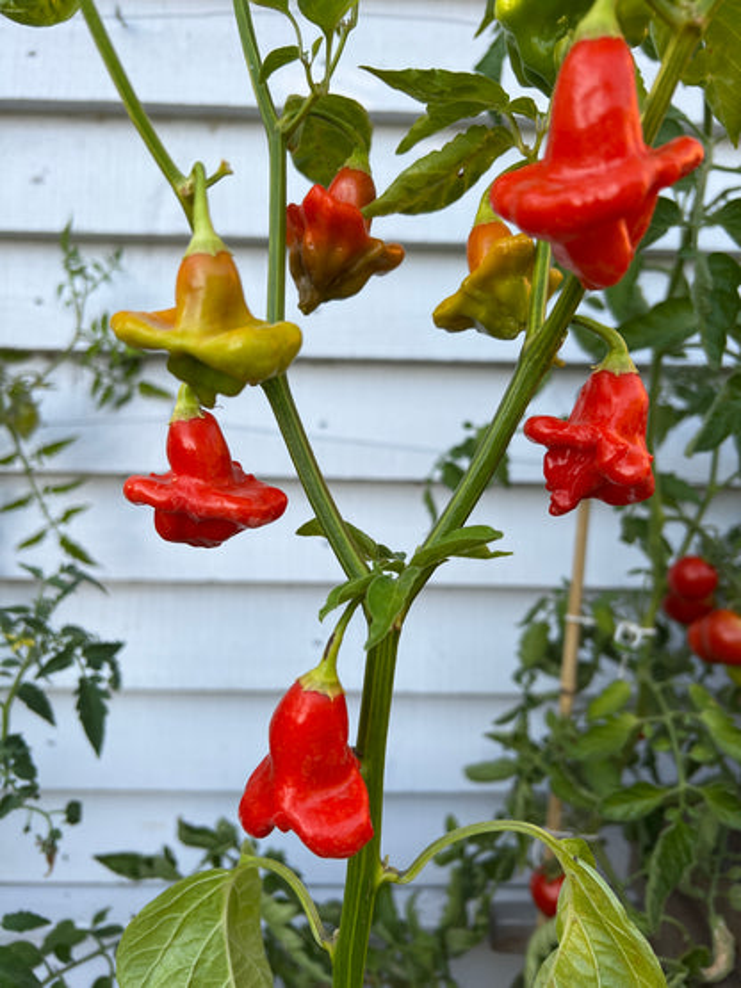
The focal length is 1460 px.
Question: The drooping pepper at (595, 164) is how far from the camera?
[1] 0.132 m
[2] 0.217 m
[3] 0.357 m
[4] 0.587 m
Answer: 3

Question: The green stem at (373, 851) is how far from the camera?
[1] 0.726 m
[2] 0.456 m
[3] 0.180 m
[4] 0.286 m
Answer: 2

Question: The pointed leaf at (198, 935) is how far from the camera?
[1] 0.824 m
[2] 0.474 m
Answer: 2

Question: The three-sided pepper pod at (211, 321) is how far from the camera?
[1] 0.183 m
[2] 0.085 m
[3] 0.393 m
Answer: 3

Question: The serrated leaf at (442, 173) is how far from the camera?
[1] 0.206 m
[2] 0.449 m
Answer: 2

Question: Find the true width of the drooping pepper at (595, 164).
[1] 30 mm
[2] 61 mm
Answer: 2

